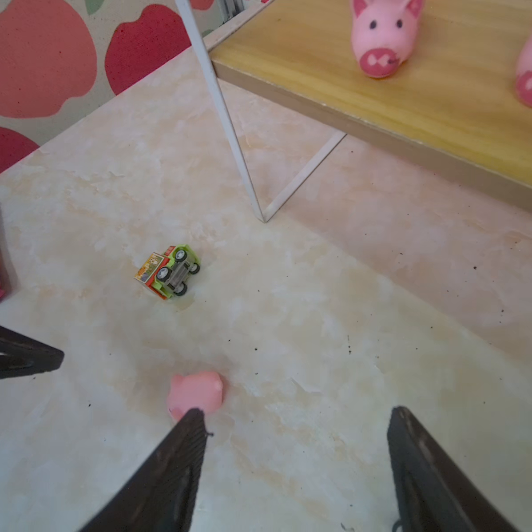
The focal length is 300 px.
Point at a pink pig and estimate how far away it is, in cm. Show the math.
Location: (385, 25)
Edges: (351, 38), (415, 38)
Size in pixels = 415 − 351 = 64 px
True size ≈ 3.0 cm
Distance = focal length × true size ÷ size in pixels = 300 × 3.0 ÷ 64 = 14.1 cm
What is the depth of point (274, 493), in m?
0.210
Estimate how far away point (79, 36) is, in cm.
46.4
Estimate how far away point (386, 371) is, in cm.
23.7
